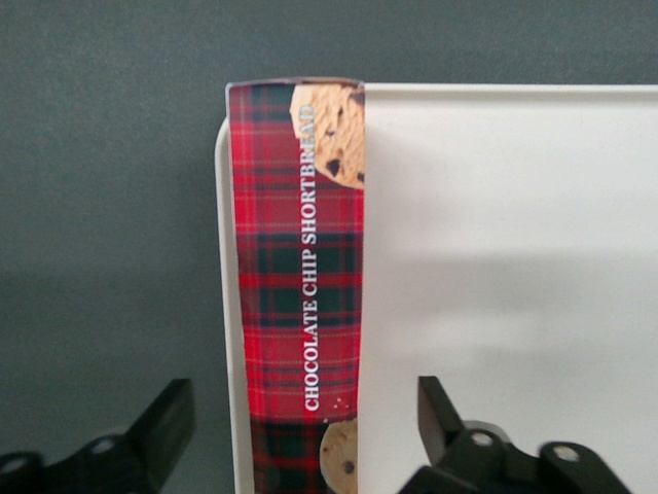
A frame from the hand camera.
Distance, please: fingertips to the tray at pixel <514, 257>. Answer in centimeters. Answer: 13.3
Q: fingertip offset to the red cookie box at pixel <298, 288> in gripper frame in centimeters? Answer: 0.0 to the left, 4.1 up, 0.7 back
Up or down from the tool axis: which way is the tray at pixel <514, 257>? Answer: up
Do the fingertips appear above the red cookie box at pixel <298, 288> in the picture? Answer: no
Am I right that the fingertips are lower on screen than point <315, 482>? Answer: no
